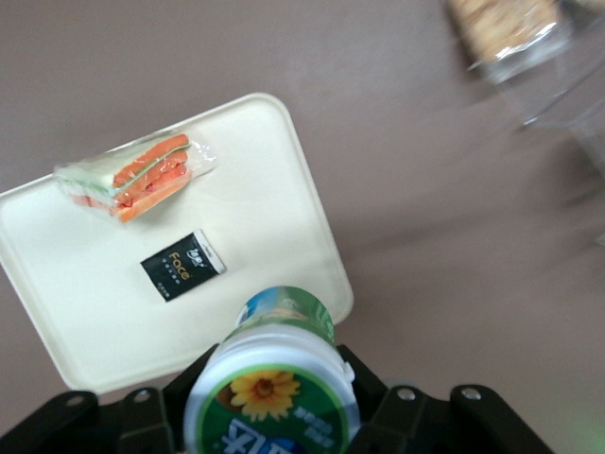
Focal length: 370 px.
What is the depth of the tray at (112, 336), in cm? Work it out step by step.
Real size: about 38.1 cm
Edges: (22, 305), (319, 199)
Size in pixels = sqrt((319 - 22)^2 + (305 - 199)^2) = 315 px
Depth = focal length * real size / size in pixels = 370 * 38.1 / 315 = 44.8 cm
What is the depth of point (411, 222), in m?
0.397
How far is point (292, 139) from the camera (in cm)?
38.6
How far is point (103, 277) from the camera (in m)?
0.431
